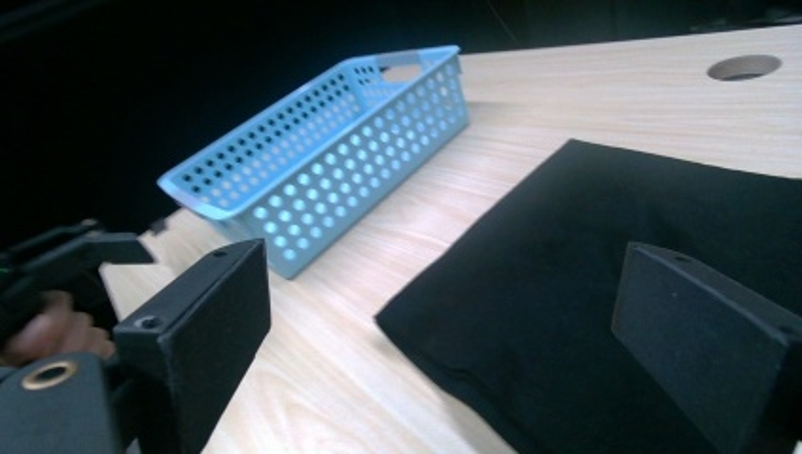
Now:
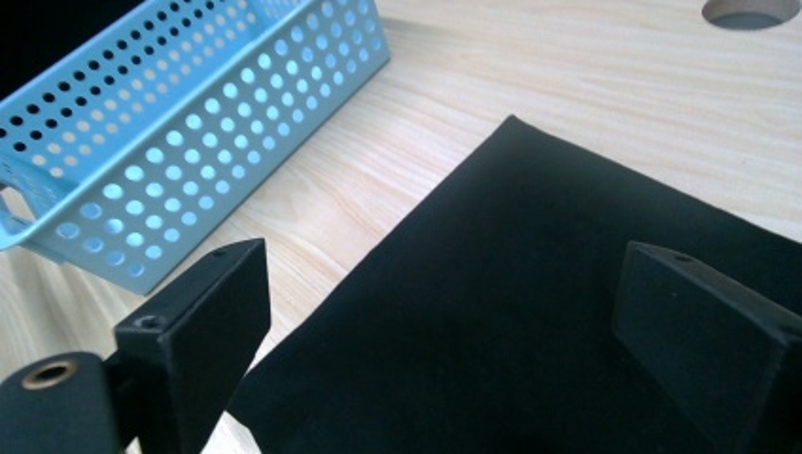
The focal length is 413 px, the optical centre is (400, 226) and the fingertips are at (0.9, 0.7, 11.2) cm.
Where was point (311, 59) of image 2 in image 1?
[405, 126]
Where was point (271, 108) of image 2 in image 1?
[377, 157]
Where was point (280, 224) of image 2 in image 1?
[397, 226]
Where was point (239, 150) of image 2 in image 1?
[354, 184]
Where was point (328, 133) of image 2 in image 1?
[425, 170]
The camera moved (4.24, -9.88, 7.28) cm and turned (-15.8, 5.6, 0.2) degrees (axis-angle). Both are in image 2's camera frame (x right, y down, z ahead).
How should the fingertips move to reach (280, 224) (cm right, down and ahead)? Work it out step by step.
In image 1: (397, 226)
Lens distortion: small
With the camera's turn undone = (397, 226) rotated by (15.8, -5.6, -0.2) degrees = (355, 109)
Parallax in y = 109 − 224 = -115 px
Pixels from centre = 109 − 226 = -117 px
Depth = (focal length × move down − pixels from centre × move ahead) / parallax = (413 × (-9.88) − (-117) × 7.28) / (-115) = (-4080.44 − (-851.76)) / (-115) = -3228.68 / (-115) = 28.1 cm
Right of the camera = (x − centre x) × depth / focal length = (280 − 400) × 28.1 / 413 = -8.2 cm
Down from the camera = (y − centre y) × depth / focal length = (224 − 226) × 28.1 / 413 = -0.1 cm
Offset = (right, down, depth) − fingertips = (-8.2, -0.1, 28.1) − (0.9, 0.7, 11.2) = (-9.1, -0.8, 16.9) cm
If I closed now, would that point be between the fingertips? no
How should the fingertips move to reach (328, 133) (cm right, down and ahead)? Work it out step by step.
In image 1: (425, 170)
Lens distortion: small
With the camera's turn undone = (425, 170) rotated by (15.8, -5.6, -0.2) degrees = (384, 46)
Parallax in y = 46 − 133 = -87 px
Pixels from centre = 46 − 226 = -180 px
Depth = (focal length × move down − pixels from centre × move ahead) / parallax = (413 × (-9.88) − (-180) × 7.28) / (-87) = (-4080.44 − (-1310.4)) / (-87) = -2770.04 / (-87) = 31.8 cm
Right of the camera = (x − centre x) × depth / focal length = (328 − 400) × 31.8 / 413 = -5.5 cm
Down from the camera = (y − centre y) × depth / focal length = (133 − 226) × 31.8 / 413 = -7.2 cm
Offset = (right, down, depth) − fingertips = (-5.5, -7.2, 31.8) − (0.9, 0.7, 11.2) = (-6.4, -7.9, 20.6) cm
If I closed now, would that point be between the fingertips? no
